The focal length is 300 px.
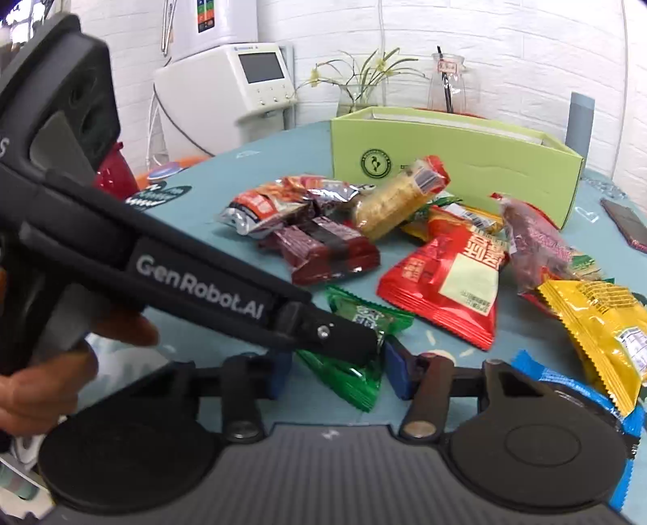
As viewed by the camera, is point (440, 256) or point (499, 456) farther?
point (440, 256)

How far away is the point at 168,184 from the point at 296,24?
674 millimetres

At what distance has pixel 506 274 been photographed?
0.210 m

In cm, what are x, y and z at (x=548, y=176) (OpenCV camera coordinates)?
(22.2, -9.4, 23.9)

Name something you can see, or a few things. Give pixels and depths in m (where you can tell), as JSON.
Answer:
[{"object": "blue packet", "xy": [566, 388]}, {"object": "jar", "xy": [447, 85], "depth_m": 0.561}, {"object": "plant", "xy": [360, 93], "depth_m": 0.638}, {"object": "phone", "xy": [627, 226]}]

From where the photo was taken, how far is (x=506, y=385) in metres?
0.076

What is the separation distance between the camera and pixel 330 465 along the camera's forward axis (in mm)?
46

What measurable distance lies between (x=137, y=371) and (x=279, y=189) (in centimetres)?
17.6

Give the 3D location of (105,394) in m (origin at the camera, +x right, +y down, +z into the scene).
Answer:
(-0.134, 0.075, 0.131)

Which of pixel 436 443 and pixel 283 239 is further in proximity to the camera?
pixel 283 239

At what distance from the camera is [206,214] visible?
1.056 feet

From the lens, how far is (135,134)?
33.75 inches

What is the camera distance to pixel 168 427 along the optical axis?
0.165ft

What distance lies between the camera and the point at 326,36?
0.685m

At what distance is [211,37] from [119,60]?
16.16 inches

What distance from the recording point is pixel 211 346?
166 mm

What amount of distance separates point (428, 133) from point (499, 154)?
0.076 metres

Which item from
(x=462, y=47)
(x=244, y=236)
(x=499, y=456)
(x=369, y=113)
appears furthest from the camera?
(x=462, y=47)
